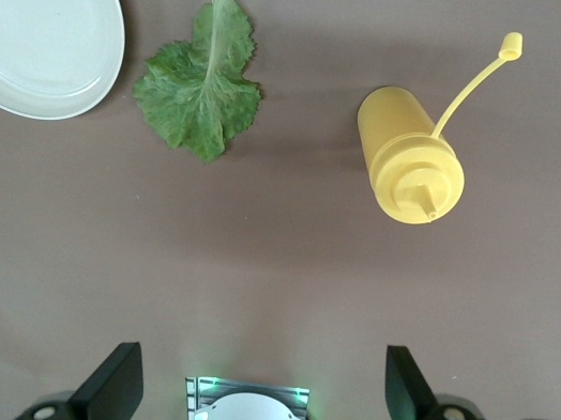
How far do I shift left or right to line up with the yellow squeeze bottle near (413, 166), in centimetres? Right: 9.1 centimetres.
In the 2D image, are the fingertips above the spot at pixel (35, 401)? Yes.
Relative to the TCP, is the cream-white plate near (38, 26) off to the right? No.
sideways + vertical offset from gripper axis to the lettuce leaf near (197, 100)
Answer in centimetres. Left: 8.7 centimetres, up: 13.5 centimetres.
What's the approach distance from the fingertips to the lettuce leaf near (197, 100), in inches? 10.8 inches.
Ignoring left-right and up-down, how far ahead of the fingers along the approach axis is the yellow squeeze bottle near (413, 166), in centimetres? 12.3 centimetres.
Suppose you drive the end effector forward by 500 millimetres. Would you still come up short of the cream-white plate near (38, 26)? No.
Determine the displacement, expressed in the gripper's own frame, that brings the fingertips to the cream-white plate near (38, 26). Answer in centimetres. Left: 24.0 centimetres, up: 20.6 centimetres, forward: 26.6 centimetres.
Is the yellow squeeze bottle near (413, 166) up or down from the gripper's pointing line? Up.
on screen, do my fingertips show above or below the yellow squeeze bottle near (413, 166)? Below.
